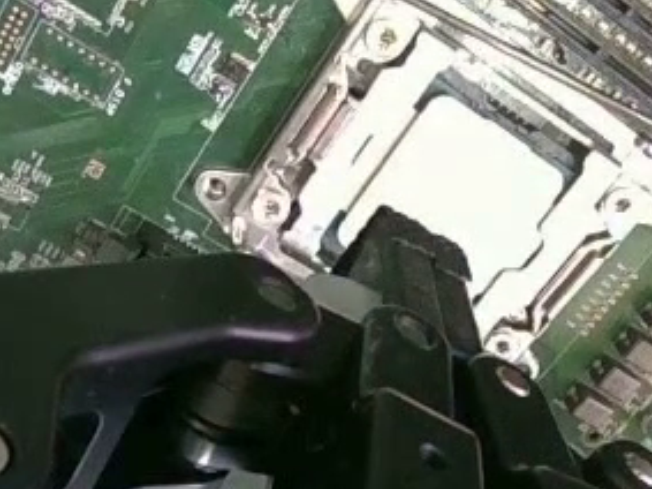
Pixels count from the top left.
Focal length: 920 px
Is the point at column 141, row 296 or is the point at column 459, row 95 the farther one from the camera? -> the point at column 459, row 95
Let me know the depth of the point at column 305, row 192. -> around 0.215 m
is the point at column 300, row 84 closer than 0.36 m to the camera
True or false? -> true
Measure how far the point at column 305, row 192 and the point at column 226, row 123 are from each other. -> around 0.024 m
Depth estimate for the point at column 183, row 61, please. -> around 0.209 m
camera to the point at column 226, row 123 distance pls -> around 0.215 m
